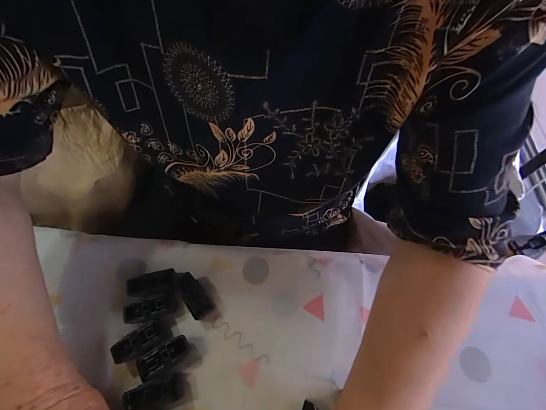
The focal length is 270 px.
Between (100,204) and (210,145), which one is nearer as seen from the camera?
(210,145)

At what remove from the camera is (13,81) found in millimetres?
202

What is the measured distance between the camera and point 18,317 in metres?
0.219

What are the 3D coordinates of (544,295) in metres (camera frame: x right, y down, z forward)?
(0.314, 0.104, 0.315)

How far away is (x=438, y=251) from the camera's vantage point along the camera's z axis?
0.225 meters

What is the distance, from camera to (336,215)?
442mm

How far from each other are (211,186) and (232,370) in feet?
0.675

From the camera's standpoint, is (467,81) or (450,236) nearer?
(467,81)

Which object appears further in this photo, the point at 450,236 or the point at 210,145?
the point at 210,145

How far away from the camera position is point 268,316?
301 mm

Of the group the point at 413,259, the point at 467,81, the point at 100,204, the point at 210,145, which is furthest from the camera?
the point at 100,204

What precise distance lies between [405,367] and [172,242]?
0.275m

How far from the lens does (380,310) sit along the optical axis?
24.6cm

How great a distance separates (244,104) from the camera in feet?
0.718

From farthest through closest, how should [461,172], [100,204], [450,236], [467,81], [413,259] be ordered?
[100,204] > [413,259] > [450,236] > [461,172] > [467,81]

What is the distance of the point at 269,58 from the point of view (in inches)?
7.55

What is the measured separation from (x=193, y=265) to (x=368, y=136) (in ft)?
0.798

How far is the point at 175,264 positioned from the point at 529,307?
412 mm

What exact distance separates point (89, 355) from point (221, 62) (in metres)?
0.304

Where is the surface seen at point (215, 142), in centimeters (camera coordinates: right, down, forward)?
(-5.7, -6.1, 26.7)

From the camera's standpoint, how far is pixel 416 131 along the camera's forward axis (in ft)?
0.695

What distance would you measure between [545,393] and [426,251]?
21.1 centimetres

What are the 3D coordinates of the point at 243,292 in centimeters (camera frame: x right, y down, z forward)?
(-3.4, 10.1, 31.4)
